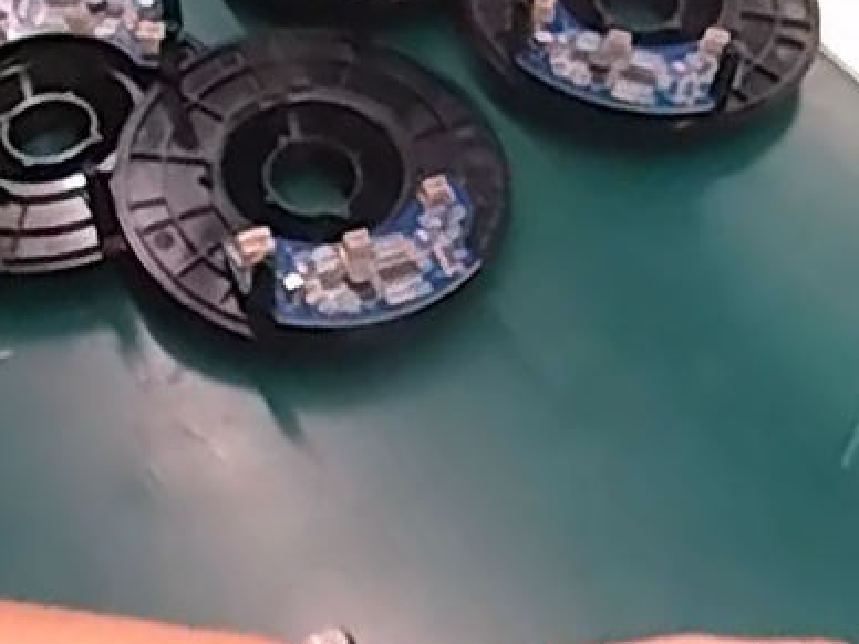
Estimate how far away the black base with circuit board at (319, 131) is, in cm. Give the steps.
Endpoints: (108, 183), (510, 183)
Actual size ≈ 10.7 cm
Apparent size = 510 - 108 = 402 px
Focal length ≈ 1380 px
Depth = focal length × actual size / apparent size = 1380 × 10.7 / 402 = 36.7 cm
